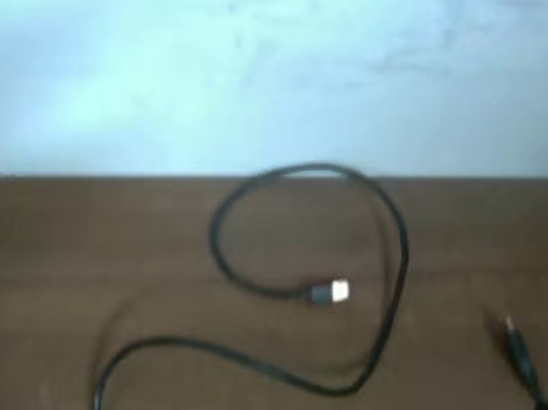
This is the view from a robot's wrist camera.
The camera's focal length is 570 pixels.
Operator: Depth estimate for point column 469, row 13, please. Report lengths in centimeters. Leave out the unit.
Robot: 39.4
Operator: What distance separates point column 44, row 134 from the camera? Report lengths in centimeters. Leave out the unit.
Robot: 47.4
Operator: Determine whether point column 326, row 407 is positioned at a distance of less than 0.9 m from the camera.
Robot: Yes.
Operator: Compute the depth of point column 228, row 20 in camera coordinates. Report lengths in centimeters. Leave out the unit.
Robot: 38.9
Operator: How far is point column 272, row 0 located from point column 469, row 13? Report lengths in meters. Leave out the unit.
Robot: 0.134
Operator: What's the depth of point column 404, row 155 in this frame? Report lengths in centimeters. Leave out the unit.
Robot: 51.7
